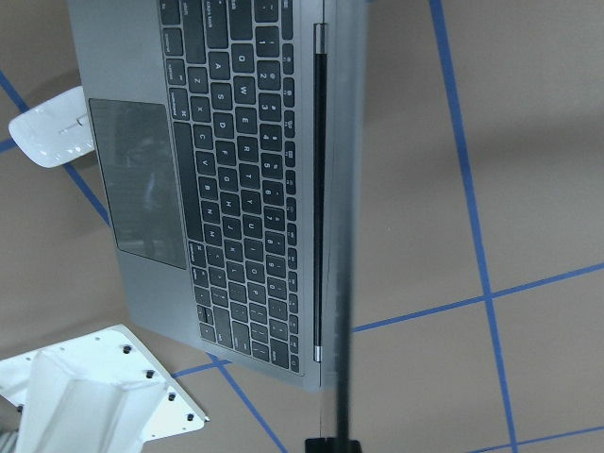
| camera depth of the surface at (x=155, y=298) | 39.0 cm |
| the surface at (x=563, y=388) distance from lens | 69.0 cm |
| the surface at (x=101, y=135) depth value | 33.0 cm |
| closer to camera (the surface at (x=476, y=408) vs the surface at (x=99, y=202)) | the surface at (x=99, y=202) |
